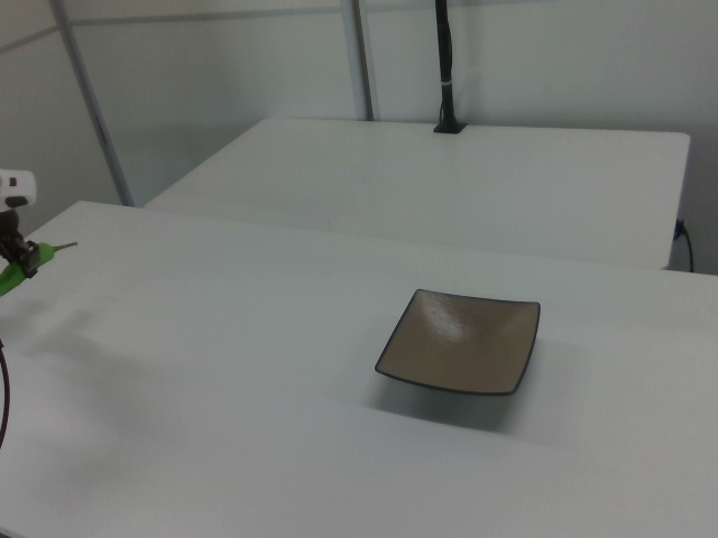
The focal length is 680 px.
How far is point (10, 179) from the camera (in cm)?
112.8
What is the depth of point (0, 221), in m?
1.142
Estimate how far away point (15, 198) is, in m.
1.115
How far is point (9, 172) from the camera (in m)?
1.141
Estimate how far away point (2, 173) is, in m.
1.133
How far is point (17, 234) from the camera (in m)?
1.183
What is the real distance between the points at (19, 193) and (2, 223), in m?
0.073
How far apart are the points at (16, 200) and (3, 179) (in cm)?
4.1
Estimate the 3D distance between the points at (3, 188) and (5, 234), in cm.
9.2
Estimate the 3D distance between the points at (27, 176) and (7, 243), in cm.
13.5
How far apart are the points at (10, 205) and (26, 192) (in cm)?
3.4
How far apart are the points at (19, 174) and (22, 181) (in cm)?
1.8
